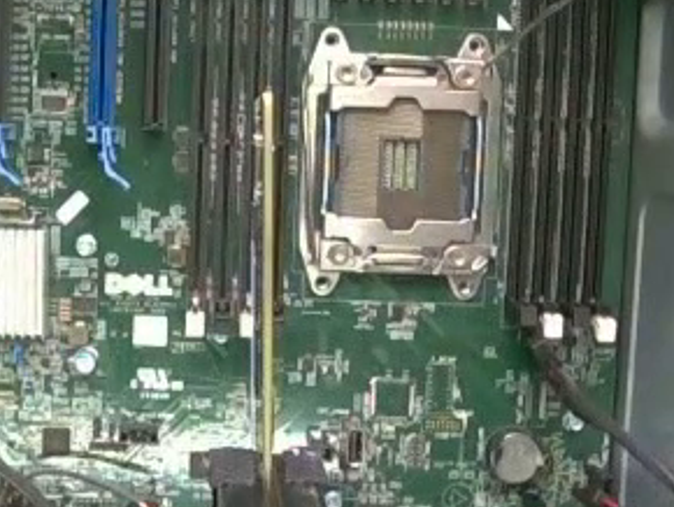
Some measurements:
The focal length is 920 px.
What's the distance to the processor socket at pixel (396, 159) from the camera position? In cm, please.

36 cm

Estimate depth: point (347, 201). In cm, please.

36 cm

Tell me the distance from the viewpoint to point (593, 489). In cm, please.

39 cm

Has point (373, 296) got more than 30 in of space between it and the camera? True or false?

false

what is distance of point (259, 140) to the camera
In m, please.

0.35 m

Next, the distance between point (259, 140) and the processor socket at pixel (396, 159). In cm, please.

5 cm

